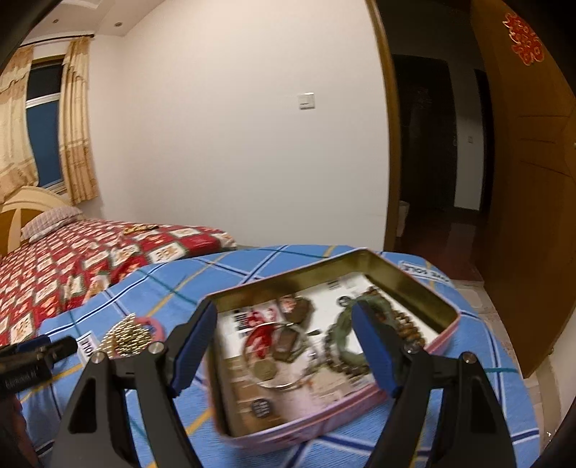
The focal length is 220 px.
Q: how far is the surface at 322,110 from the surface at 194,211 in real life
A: It comes to 1200 mm.
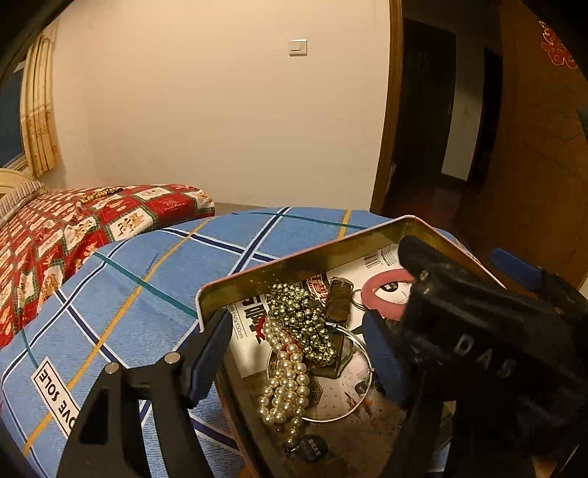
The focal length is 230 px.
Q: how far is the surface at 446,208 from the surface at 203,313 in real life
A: It comes to 2303 mm.
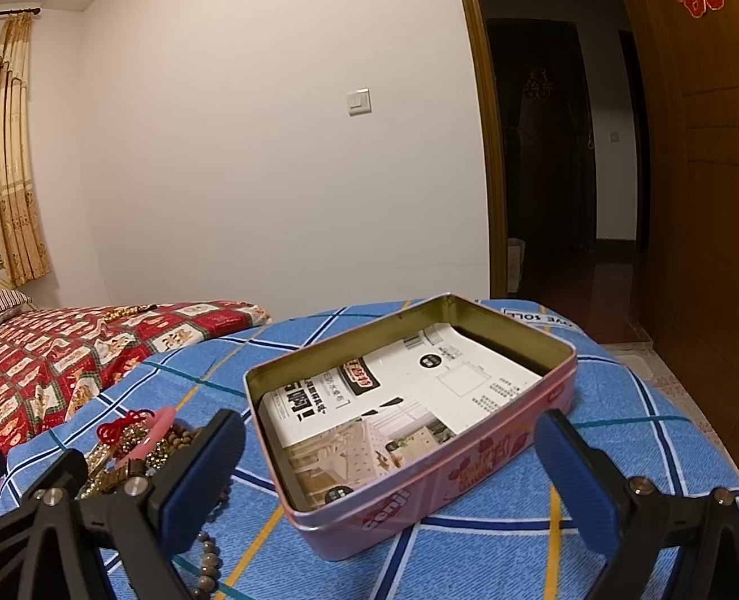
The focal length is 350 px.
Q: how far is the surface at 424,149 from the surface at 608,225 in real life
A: It comes to 2209 mm.
